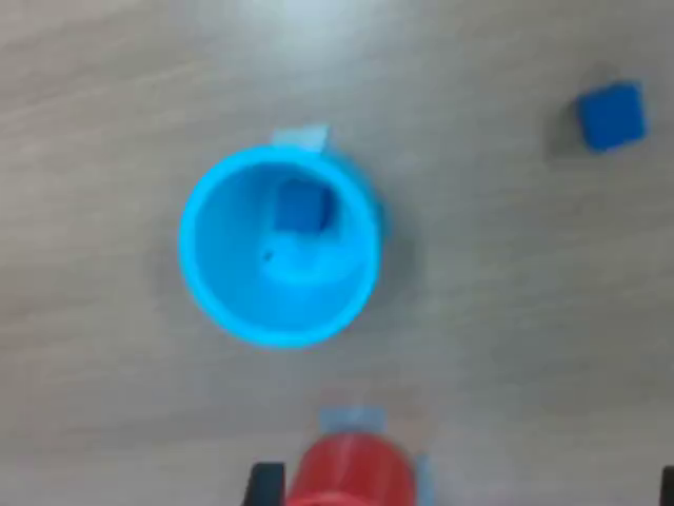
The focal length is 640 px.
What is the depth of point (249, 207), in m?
0.371
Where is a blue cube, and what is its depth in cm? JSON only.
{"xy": [612, 113], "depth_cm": 31.2}
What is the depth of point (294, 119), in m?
0.366
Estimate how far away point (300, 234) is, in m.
0.381
